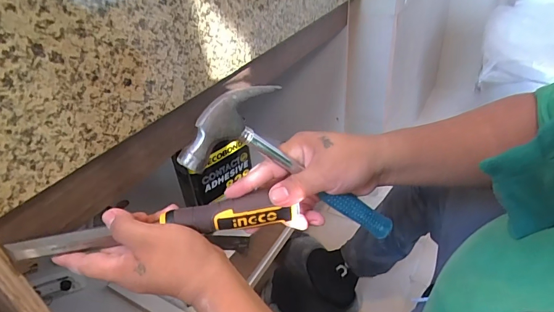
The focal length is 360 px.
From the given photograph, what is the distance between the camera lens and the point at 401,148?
35.7cm

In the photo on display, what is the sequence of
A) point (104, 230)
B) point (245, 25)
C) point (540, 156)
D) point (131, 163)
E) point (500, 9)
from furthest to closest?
point (500, 9)
point (245, 25)
point (131, 163)
point (104, 230)
point (540, 156)

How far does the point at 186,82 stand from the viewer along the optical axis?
1.434 ft

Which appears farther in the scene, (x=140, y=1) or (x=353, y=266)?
(x=353, y=266)

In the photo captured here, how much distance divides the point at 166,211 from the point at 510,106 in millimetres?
390

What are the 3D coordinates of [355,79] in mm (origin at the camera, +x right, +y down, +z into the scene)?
(252, -246, 1162)

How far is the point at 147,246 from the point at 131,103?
15.8 cm

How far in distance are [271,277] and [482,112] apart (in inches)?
26.40

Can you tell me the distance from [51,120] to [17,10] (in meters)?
0.088

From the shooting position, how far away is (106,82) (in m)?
0.347

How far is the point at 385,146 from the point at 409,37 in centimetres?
98.6

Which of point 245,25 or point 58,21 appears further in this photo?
point 245,25

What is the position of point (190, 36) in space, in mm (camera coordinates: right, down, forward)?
(-102, -142, 426)

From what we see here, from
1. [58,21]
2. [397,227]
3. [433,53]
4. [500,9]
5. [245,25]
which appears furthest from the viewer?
[433,53]

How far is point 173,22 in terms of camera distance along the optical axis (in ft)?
1.309

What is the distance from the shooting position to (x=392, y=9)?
1.021m

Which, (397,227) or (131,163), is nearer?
(131,163)

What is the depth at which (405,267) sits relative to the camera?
92.7 centimetres

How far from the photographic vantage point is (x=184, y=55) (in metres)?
0.424

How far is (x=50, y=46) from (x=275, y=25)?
1.158 ft

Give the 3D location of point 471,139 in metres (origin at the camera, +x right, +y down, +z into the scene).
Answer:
(0.206, -0.017, 0.382)

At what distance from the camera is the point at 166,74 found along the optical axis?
40.9 centimetres

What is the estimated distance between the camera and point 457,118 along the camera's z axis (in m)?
0.398
